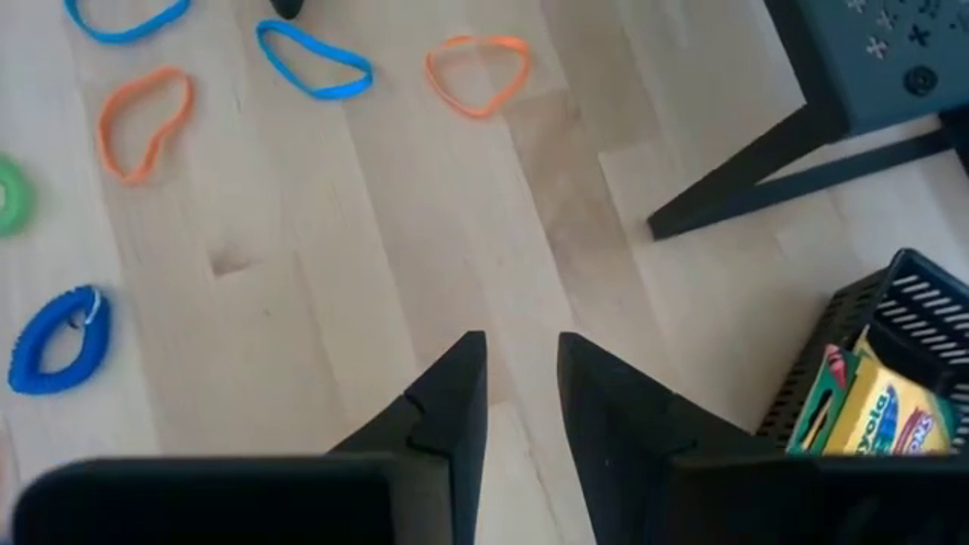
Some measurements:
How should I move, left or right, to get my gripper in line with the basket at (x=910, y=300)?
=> right
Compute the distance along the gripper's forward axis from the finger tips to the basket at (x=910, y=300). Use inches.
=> 6.2
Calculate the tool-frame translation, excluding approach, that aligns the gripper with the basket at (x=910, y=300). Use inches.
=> right: 9.1 / down: 2.3
